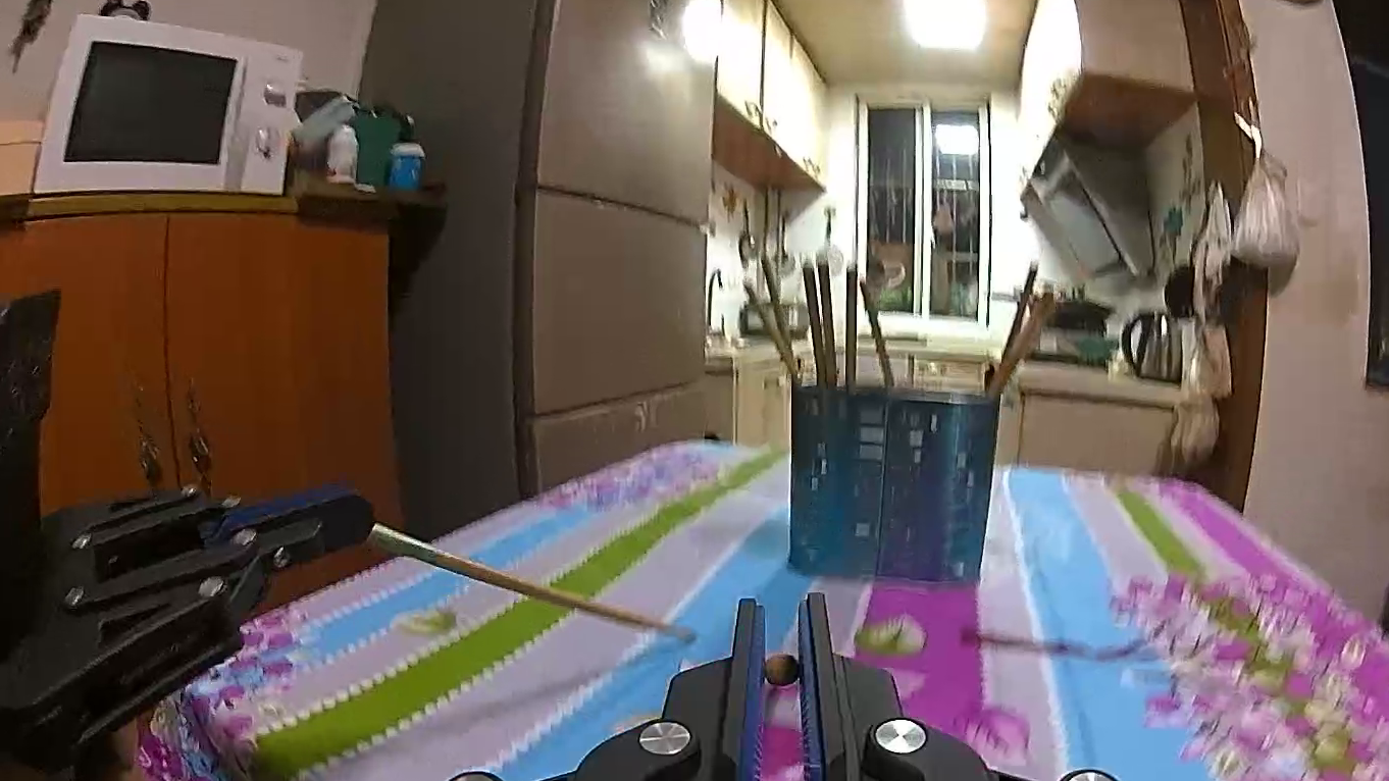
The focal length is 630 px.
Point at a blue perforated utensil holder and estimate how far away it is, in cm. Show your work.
Position in the image: (889, 469)
Edge pixels: (791, 478), (990, 489)
Size in pixels = √((990 - 791)² + (489 - 478)²) = 199 px
Actual size ≈ 14.4 cm
Distance = focal length · actual size / size in pixels = 630 · 14.4 / 199 = 45.6 cm
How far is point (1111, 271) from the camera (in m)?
2.219
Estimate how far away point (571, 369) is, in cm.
96.3
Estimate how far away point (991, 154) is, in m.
3.212
